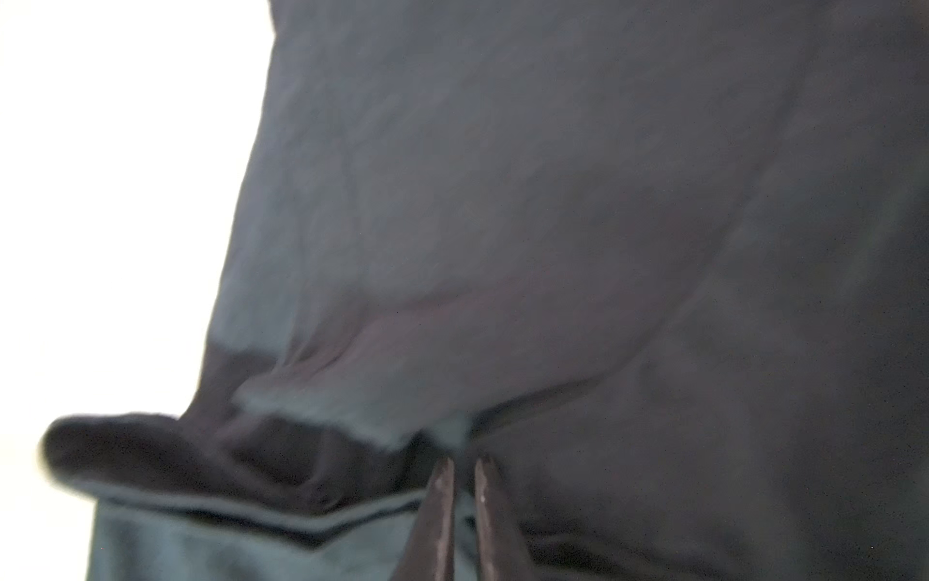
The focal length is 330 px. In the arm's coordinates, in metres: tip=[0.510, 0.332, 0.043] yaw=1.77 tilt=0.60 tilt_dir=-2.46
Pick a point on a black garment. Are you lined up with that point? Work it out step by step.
Black garment: at (502, 201)
Going straight down, the gripper lands at: (471, 456)
Offset right in the image ≈ 0.011 m
Offset up in the image ≈ 0.079 m
Image right, in the arm's axes = (cos(yaw), sin(yaw)) = (cos(1.77), sin(1.77)) = (-0.198, 0.980)
Image up, in the arm's axes = (-sin(yaw), cos(yaw)) = (-0.980, -0.198)
Move = offset right × image right + offset up × image up = 0.011 × (-0.198, 0.980) + 0.079 × (-0.980, -0.198) = (-0.080, -0.005) m
Goal = tip + move = (0.510, 0.332) + (-0.080, -0.005) = (0.430, 0.327) m
Length of the move = √((-0.080)² + (-0.005)²) = 0.080 m
Lined up (within 0.02 m)? 0.080 ≥ 0.02, so no
